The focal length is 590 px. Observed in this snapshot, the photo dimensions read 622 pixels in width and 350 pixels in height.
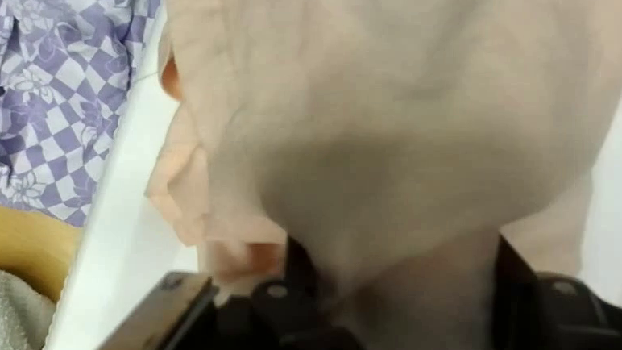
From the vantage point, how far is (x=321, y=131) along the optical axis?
0.15 m

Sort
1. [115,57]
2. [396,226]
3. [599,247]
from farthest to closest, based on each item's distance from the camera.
[115,57] → [599,247] → [396,226]

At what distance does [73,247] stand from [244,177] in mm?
308

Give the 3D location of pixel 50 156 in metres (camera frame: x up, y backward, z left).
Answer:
(0.012, -0.386, 0.172)

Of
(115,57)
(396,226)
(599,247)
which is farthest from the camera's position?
(115,57)

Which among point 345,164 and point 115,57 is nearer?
point 345,164

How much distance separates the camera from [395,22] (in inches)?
5.73

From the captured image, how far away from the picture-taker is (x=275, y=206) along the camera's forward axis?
0.15m

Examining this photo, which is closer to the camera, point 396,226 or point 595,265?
point 396,226

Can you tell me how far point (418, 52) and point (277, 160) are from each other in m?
0.04

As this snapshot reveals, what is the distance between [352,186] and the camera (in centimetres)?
14.5

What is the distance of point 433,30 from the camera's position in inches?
5.67

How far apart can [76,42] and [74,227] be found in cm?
13.7

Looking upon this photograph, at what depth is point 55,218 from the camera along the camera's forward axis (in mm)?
413

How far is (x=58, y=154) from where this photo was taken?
0.38 metres

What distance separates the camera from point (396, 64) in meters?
0.14

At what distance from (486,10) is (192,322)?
0.319ft

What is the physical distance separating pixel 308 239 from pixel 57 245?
328 millimetres

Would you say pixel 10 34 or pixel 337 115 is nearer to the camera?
pixel 337 115

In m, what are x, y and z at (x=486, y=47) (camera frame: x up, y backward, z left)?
(0.030, -0.142, -0.041)

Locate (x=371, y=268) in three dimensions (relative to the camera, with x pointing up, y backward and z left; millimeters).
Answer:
(-22, -141, -14)

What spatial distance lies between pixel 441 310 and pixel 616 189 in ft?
0.47

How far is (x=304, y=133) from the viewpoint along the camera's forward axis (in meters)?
0.15
